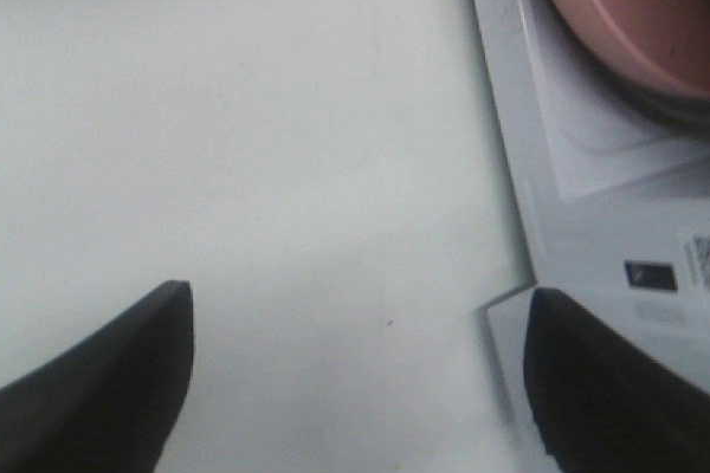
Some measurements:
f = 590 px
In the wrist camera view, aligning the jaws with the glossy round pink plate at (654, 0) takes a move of 0.14 metres right and 0.05 metres up.
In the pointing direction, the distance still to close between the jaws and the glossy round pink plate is 0.19 metres.
